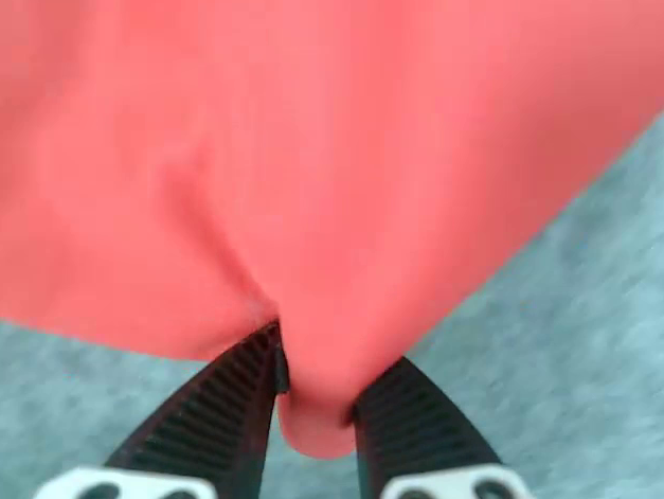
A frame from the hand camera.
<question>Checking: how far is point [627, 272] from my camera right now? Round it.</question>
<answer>6 in.</answer>
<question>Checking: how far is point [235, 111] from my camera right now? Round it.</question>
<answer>5 in.</answer>
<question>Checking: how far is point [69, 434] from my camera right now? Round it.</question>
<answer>7 in.</answer>
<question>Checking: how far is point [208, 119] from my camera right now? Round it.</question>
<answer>5 in.</answer>
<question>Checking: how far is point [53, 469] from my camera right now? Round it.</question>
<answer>7 in.</answer>
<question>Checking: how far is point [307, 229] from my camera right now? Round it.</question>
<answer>5 in.</answer>
